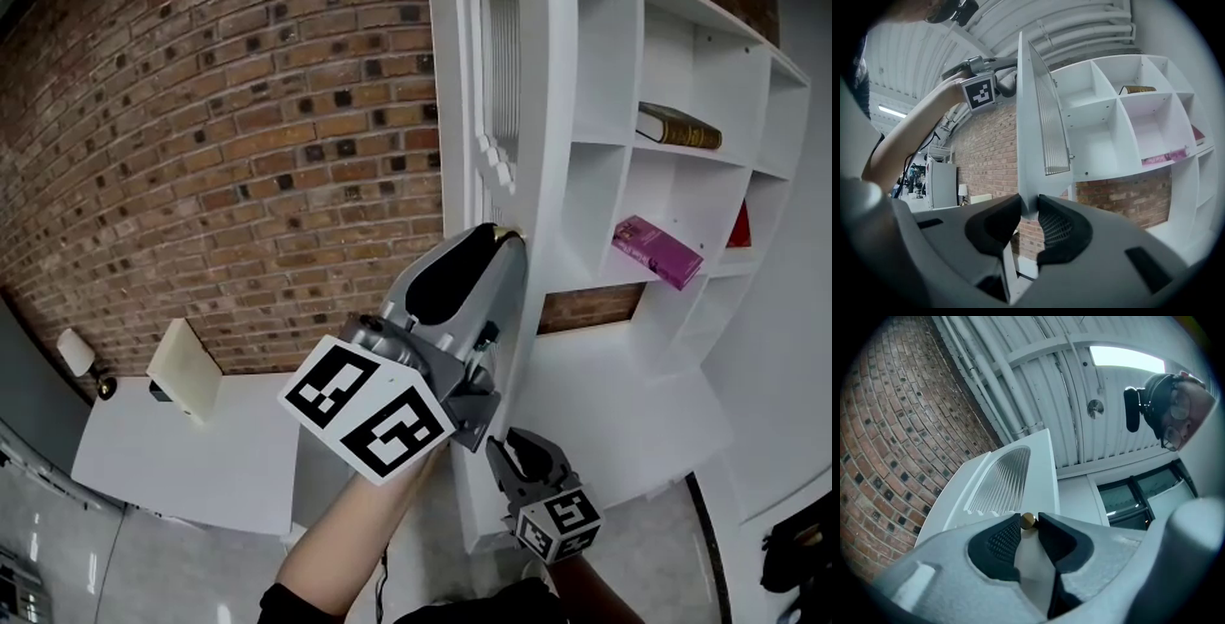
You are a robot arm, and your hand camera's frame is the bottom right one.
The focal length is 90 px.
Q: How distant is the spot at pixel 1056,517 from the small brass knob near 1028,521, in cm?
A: 3.8 centimetres.
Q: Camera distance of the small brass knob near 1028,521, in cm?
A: 10.5 centimetres.
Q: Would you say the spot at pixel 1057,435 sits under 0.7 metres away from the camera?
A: No.
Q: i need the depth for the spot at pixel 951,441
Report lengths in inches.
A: 19.6 inches.
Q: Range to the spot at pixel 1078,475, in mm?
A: 1575 millimetres.
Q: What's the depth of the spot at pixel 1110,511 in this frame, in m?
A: 1.364 metres.
